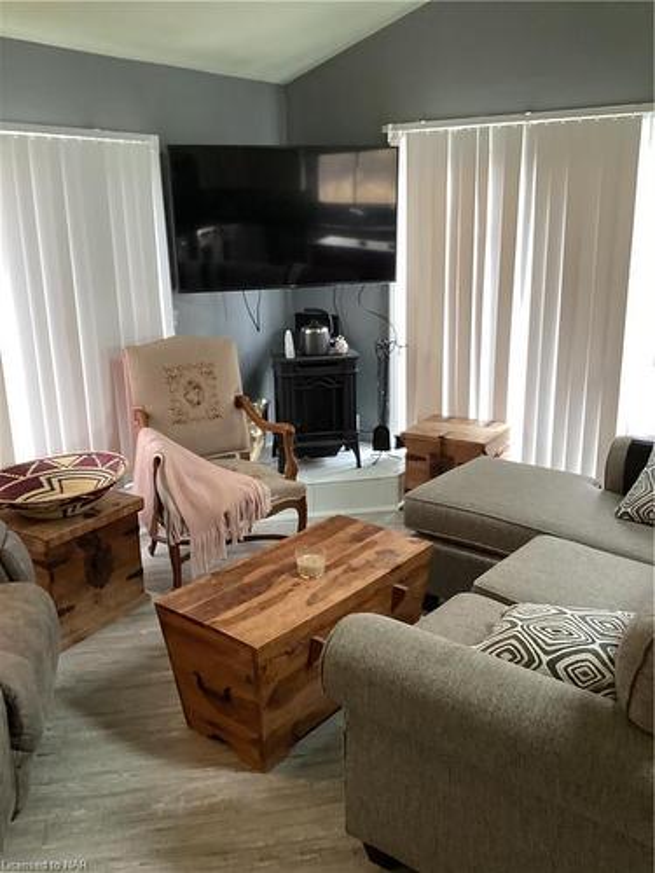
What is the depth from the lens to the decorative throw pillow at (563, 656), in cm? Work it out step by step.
Edge pixels: (475, 645), (615, 676)
Actual span parallel to the image plane ≈ 30.7 cm
Span in pixels = √((615 - 475)² + (676 - 645)²) = 143 px
Focal length ≈ 750 px
Depth = focal length · actual span / span in pixels = 750 · 30.7 / 143 = 161.0 cm
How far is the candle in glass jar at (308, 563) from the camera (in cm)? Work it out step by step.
Edge pixels: (295, 563), (325, 563)
Actual span parallel to the image plane ≈ 9.6 cm
Span in pixels = 325 - 295 = 30 px
Depth = focal length · actual span / span in pixels = 750 · 9.6 / 30 = 240.0 cm
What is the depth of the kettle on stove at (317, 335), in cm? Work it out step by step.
Edge pixels: (313, 318), (313, 356)
Actual span parallel to the image plane ≈ 22.2 cm
Span in pixels = 356 - 318 = 38 px
Depth = focal length · actual span / span in pixels = 750 · 22.2 / 38 = 438.2 cm
